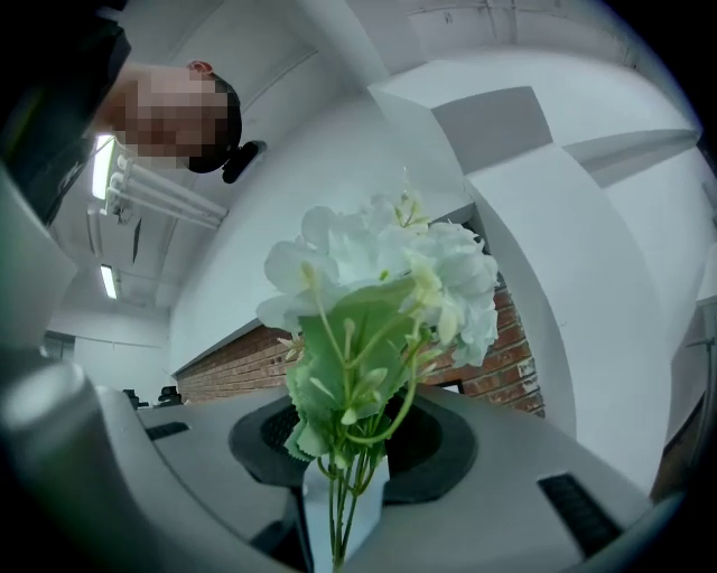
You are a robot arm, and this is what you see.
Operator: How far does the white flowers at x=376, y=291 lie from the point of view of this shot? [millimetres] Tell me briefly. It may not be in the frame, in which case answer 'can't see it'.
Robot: 70 millimeters.
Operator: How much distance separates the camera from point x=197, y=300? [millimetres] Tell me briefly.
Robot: Approximately 1481 millimeters.
